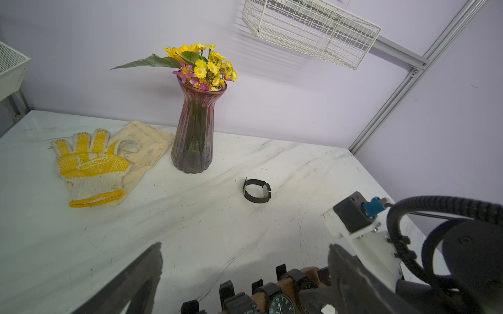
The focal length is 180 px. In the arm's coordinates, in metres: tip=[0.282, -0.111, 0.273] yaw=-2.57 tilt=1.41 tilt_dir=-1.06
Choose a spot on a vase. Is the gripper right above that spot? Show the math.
Vase: pixel (192, 144)
Going straight down, the gripper lands: below the picture
Error right in the picture ≈ -0.078 m
Error up in the picture ≈ 0.293 m
Picture right, in the arm's axes = (cos(yaw), sin(yaw)) = (cos(-2.57), sin(-2.57)) = (-0.841, -0.541)
Picture up, in the arm's axes = (-sin(yaw), cos(yaw)) = (0.541, -0.841)
Move = error right × picture right + error up × picture up = -0.078 × (-0.841, -0.541) + 0.293 × (0.541, -0.841) = (0.224, -0.204) m
New position = tip + move = (0.282, -0.111) + (0.224, -0.204) = (0.506, -0.315) m
Length of the move = √(0.224² + (-0.204)²) = 0.303 m
Lined up (within 0.02 m)? 0.303 ≥ 0.02, so no
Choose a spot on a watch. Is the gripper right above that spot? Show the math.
Watch: pixel (280, 303)
Going straight down, the gripper lands: below the picture
Error right in the picture ≈ 0.097 m
Error up in the picture ≈ 0.028 m
Picture right, in the arm's axes = (cos(yaw), sin(yaw)) = (cos(-2.57), sin(-2.57)) = (-0.841, -0.541)
Picture up, in the arm's axes = (-sin(yaw), cos(yaw)) = (0.541, -0.841)
Move = error right × picture right + error up × picture up = 0.097 × (-0.841, -0.541) + 0.028 × (0.541, -0.841) = (-0.066, -0.076) m
New position = tip + move = (0.282, -0.111) + (-0.066, -0.076) = (0.216, -0.187) m
Length of the move = √((-0.066)² + (-0.076)²) = 0.101 m
Lined up (within 0.02 m)? 0.101 ≥ 0.02, so no
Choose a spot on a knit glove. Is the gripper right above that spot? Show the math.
Knit glove: pixel (91, 167)
Going straight down, the gripper lands: below the picture
Error right in the picture ≈ -0.252 m
Error up in the picture ≈ 0.223 m
Picture right, in the arm's axes = (cos(yaw), sin(yaw)) = (cos(-2.57), sin(-2.57)) = (-0.841, -0.541)
Picture up, in the arm's axes = (-sin(yaw), cos(yaw)) = (0.541, -0.841)
Move = error right × picture right + error up × picture up = -0.252 × (-0.841, -0.541) + 0.223 × (0.541, -0.841) = (0.333, -0.051) m
New position = tip + move = (0.282, -0.111) + (0.333, -0.051) = (0.615, -0.162) m
Length of the move = √(0.333² + (-0.051)²) = 0.337 m
Lined up (within 0.02 m)? 0.337 ≥ 0.02, so no
